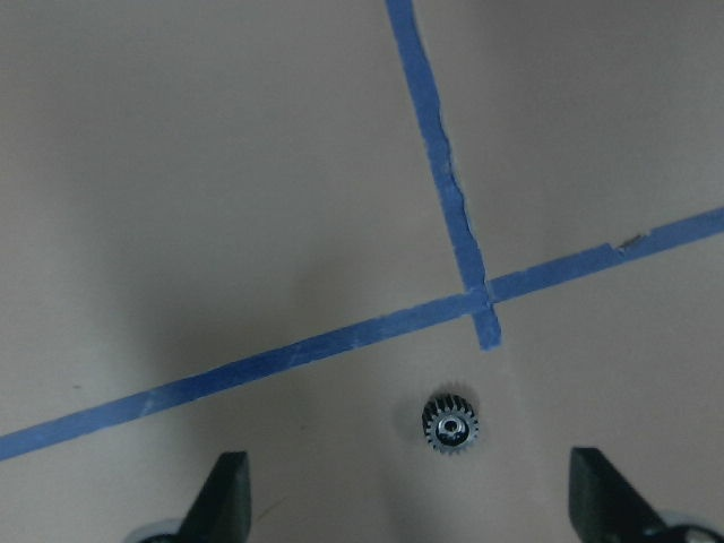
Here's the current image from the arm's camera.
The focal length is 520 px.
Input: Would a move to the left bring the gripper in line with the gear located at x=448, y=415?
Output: No
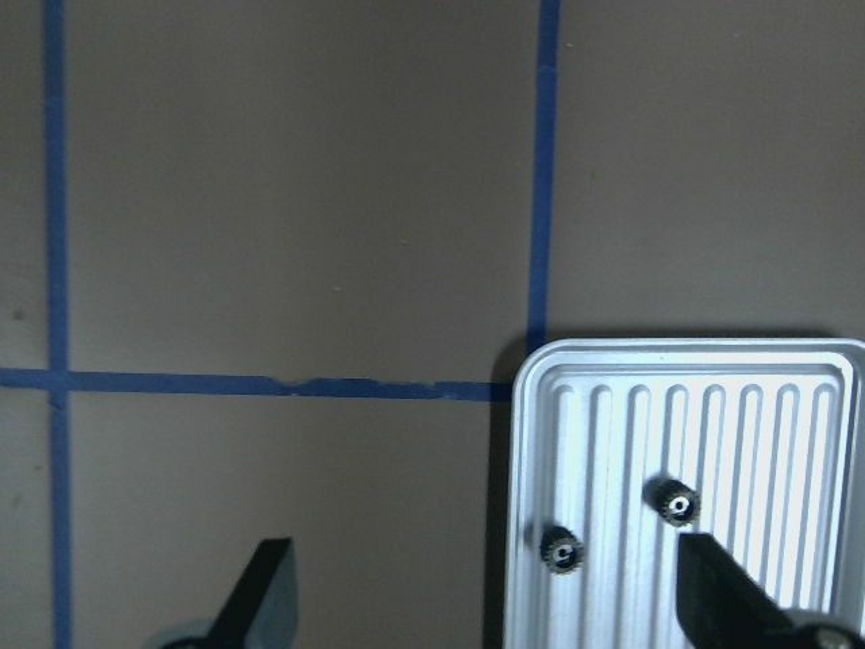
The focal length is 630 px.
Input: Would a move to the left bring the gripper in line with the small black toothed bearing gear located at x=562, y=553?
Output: No
